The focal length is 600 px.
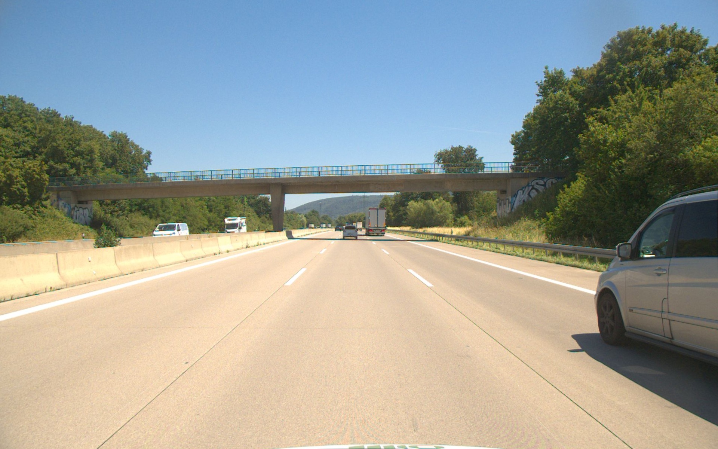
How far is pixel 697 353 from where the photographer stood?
6263 mm

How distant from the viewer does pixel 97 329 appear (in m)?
8.76

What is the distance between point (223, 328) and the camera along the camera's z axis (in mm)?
9013

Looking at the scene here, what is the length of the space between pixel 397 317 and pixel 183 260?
641 inches

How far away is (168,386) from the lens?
5.69 meters

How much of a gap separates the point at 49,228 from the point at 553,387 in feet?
226

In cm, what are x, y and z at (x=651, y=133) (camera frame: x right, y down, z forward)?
(1171, -339, 2471)

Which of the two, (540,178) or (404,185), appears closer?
(540,178)

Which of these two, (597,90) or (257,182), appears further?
(257,182)

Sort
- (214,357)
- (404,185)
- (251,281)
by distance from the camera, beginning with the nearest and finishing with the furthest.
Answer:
(214,357)
(251,281)
(404,185)

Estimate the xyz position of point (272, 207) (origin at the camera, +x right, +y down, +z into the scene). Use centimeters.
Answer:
(-1024, -142, 6659)

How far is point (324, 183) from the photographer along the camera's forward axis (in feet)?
218

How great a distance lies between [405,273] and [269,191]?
4969 centimetres

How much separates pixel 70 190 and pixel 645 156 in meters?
64.6

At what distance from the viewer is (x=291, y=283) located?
1588 cm

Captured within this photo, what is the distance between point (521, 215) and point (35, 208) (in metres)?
51.4

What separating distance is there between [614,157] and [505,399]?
93.2 ft

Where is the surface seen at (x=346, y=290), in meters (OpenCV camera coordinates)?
(-0.43, 1.58, 14.43)

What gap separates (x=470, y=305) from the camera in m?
11.8

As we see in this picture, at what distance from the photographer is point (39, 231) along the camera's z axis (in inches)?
2542

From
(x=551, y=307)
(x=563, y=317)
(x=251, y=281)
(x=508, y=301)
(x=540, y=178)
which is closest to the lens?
(x=563, y=317)

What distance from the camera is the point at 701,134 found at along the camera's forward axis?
2592cm

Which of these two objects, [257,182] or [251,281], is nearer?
[251,281]
